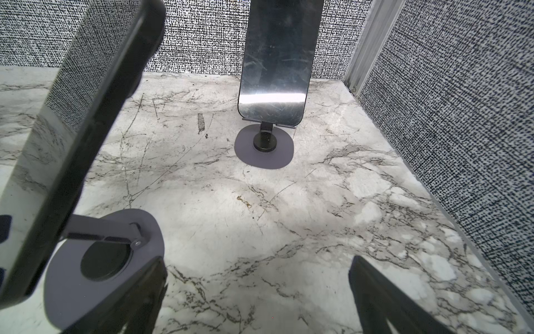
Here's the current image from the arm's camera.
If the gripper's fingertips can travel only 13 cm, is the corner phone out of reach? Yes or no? Yes
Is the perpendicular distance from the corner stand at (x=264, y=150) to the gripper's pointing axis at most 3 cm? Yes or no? Yes
